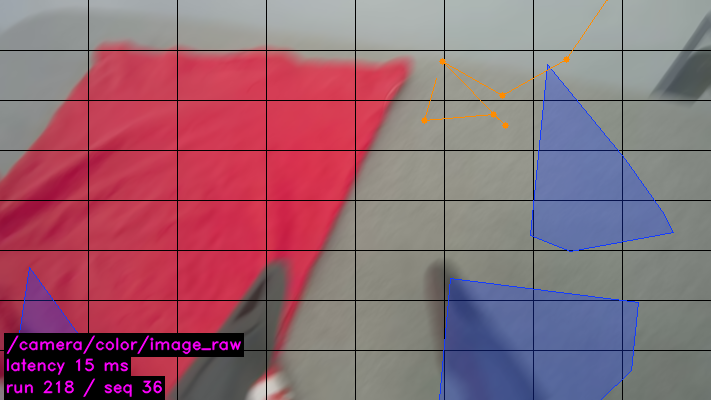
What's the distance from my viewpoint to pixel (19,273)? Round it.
It's about 28 centimetres away.
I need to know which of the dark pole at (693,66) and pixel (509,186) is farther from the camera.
It would be the dark pole at (693,66).
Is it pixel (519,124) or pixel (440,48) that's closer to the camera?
It's pixel (519,124).
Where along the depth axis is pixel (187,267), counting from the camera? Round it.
26 centimetres from the camera.
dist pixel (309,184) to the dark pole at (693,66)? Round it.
Estimated: 48 centimetres.
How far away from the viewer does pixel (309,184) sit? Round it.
It's roughly 28 centimetres from the lens.
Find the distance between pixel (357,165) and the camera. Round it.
28 centimetres or so.
